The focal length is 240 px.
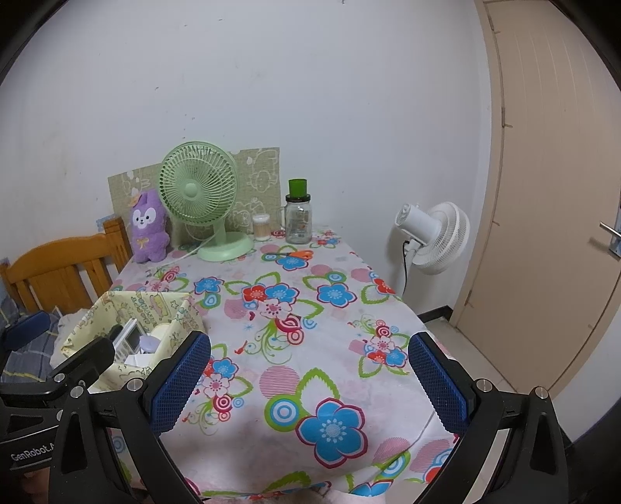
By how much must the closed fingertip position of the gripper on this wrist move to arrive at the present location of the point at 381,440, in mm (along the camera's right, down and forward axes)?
(85, 171, 89)

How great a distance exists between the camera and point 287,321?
414mm

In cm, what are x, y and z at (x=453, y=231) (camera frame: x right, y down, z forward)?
(48.3, -11.5, 68.9)

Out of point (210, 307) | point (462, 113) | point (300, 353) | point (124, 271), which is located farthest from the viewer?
point (462, 113)

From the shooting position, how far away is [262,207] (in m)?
0.77

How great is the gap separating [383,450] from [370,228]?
2.657ft

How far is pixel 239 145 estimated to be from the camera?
0.65 metres

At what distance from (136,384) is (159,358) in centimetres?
19.8

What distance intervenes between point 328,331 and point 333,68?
0.78 m

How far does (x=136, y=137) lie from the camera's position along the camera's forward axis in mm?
524

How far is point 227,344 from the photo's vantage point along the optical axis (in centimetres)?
36.3

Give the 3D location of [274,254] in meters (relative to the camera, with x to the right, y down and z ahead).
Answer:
(-0.093, -0.031, 0.649)

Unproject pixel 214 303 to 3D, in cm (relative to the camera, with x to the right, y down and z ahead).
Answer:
(-19.2, 7.7, 45.7)

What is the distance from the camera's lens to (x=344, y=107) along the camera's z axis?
66.3cm

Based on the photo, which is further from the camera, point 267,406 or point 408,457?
point 267,406

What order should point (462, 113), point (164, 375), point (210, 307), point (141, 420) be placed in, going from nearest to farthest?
1. point (141, 420)
2. point (164, 375)
3. point (210, 307)
4. point (462, 113)

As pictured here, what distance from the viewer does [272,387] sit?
295 mm

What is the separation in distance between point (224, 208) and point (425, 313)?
4.159 ft

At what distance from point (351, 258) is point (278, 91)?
559 millimetres

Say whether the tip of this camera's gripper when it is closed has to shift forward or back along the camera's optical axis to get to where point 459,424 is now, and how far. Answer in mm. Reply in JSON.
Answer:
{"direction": "back", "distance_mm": 73}

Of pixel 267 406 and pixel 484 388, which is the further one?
pixel 267 406

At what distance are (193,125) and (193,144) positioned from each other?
219 millimetres

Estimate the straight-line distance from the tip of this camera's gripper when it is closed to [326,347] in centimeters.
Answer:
24.9

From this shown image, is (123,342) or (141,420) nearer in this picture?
(141,420)

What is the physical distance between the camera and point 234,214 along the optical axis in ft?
2.46

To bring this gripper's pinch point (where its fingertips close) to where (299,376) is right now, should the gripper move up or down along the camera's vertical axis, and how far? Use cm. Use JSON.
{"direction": "down", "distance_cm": 12.0}

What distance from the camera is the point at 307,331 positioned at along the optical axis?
0.39 metres
